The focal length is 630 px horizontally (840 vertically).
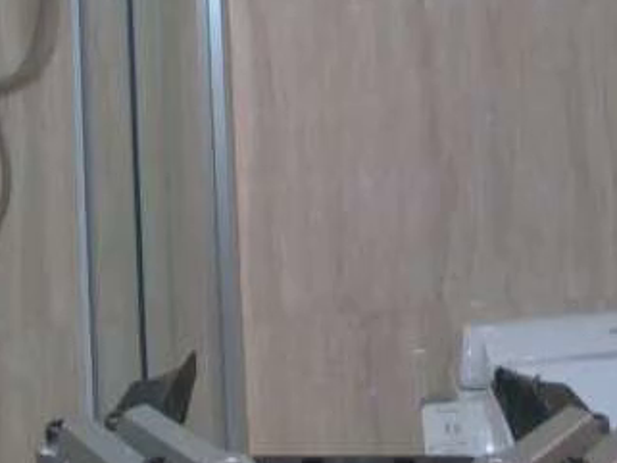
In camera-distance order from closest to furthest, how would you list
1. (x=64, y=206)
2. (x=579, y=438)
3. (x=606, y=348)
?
(x=579, y=438) < (x=606, y=348) < (x=64, y=206)

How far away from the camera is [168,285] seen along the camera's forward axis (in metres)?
0.92

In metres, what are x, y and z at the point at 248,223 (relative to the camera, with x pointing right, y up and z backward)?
(-0.107, 0.011, -1.101)

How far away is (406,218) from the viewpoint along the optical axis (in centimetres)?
107.5

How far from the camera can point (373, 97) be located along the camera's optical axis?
1.09 m

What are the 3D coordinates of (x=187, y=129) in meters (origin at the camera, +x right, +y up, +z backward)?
(-0.200, 0.125, -1.022)

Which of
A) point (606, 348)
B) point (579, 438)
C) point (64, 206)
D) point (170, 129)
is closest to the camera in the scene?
point (579, 438)

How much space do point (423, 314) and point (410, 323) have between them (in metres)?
0.03

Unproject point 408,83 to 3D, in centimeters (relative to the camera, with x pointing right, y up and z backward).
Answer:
(17.2, 19.4, -108.4)

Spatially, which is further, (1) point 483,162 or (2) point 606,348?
(1) point 483,162

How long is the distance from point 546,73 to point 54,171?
888mm

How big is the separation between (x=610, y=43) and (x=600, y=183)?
0.18m

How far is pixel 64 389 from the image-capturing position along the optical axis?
3.737ft

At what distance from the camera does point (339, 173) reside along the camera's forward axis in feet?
3.58

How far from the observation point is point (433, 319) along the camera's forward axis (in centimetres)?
106.2

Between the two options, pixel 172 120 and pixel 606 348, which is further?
pixel 172 120

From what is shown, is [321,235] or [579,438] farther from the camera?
[321,235]

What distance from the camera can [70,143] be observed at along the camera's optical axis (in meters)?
1.13

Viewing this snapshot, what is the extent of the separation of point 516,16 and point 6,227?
3.145 feet

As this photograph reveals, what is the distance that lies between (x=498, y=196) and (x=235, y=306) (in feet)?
1.56

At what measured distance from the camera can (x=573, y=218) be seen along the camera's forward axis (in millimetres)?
1049

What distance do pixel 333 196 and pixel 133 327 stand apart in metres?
0.45

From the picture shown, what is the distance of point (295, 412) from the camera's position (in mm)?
1076
